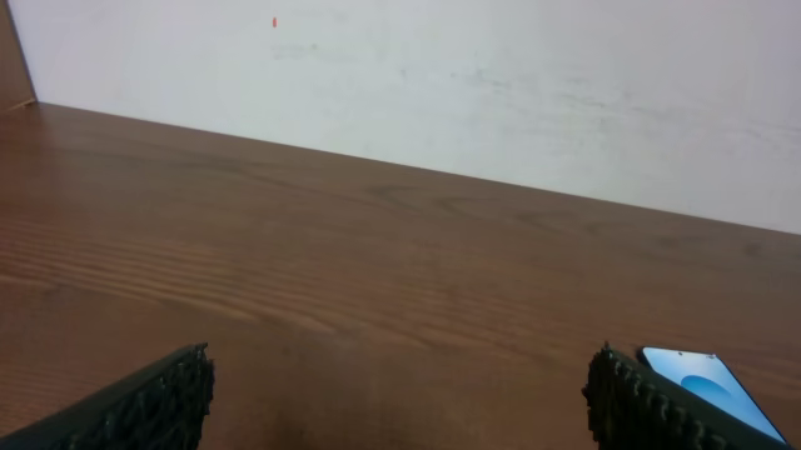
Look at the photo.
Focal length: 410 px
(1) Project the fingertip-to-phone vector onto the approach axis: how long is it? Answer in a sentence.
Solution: Depth-wise, along the approach, the phone lies in front of the fingers by 7.1 in.
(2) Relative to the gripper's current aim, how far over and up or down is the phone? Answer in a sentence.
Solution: For a straight-on approach to the phone, shift the end effector 9.7 in right and 7.3 in down.
